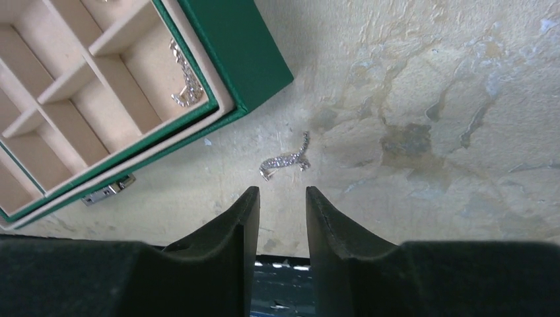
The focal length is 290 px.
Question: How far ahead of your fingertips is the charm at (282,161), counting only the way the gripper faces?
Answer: 0.032m ahead.

